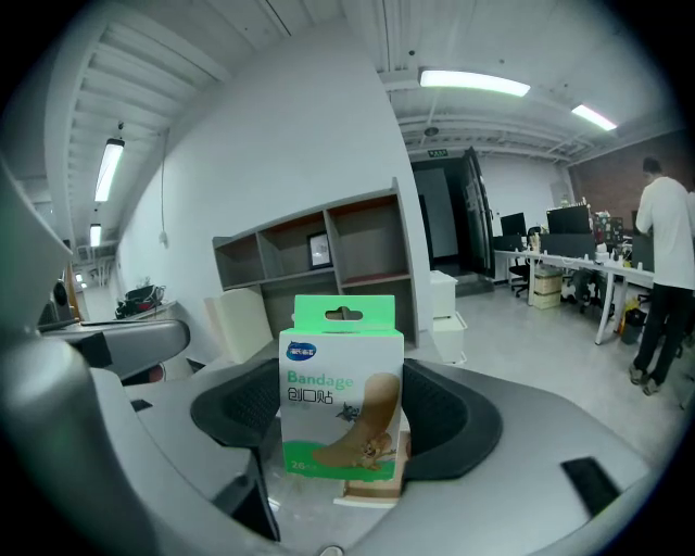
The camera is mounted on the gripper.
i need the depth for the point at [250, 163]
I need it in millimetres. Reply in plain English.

Approximately 630 millimeters.

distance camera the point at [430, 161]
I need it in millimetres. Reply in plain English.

Depth: 2338 millimeters.

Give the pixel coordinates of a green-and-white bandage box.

[341, 389]

